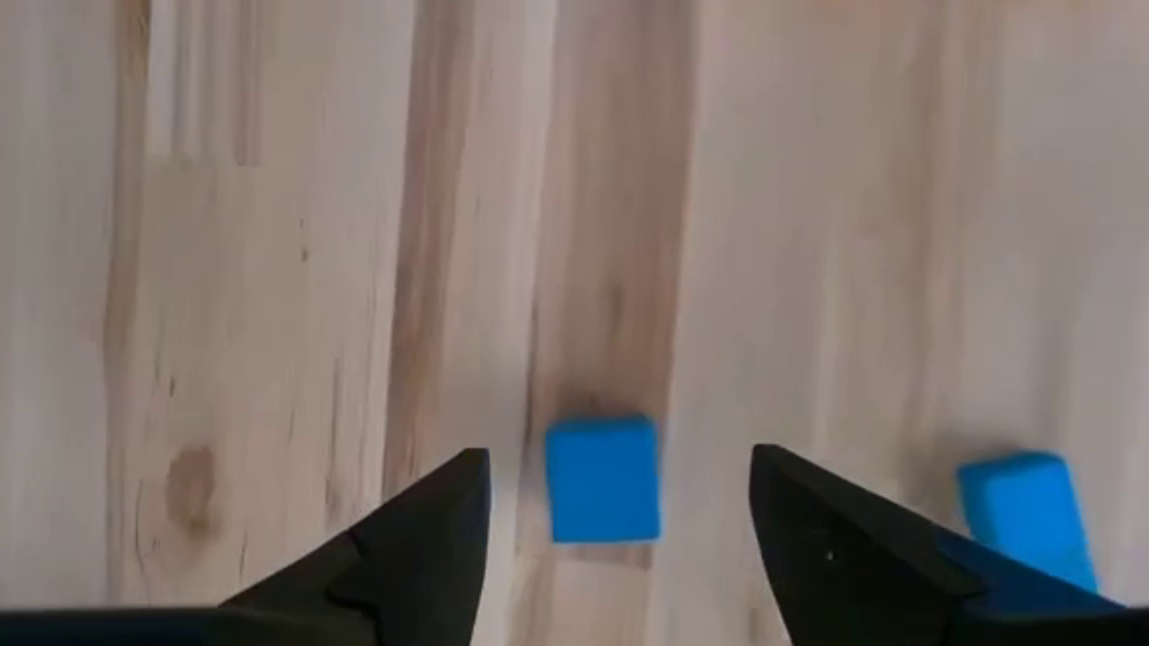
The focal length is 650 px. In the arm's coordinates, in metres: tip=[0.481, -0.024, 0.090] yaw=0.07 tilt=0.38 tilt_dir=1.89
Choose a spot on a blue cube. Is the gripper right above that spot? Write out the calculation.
Blue cube: pixel (604, 481)
Going straight down, the gripper lands at: (630, 432)
Offset right in the picture ≈ -0.008 m
Offset up in the picture ≈ -0.012 m
Picture right, in the arm's axes = (cos(yaw), sin(yaw)) = (cos(0.07), sin(0.07)) = (0.998, 0.070)
Picture up, in the arm's axes = (-sin(yaw), cos(yaw)) = (-0.070, 0.998)
Move = offset right * picture right + offset up * picture up = -0.008 * (0.998, 0.070) + (-0.012) * (-0.070, 0.998) = (-0.007, -0.013) m
Target = tip + move = (0.481, -0.024) + (-0.007, -0.013) = (0.474, -0.037) m
Length of the move = sqrt((-0.007)^2 + (-0.013)^2) = 0.015 m
Lined up (within 0.02 m)? 0.015 < 0.02, so yes
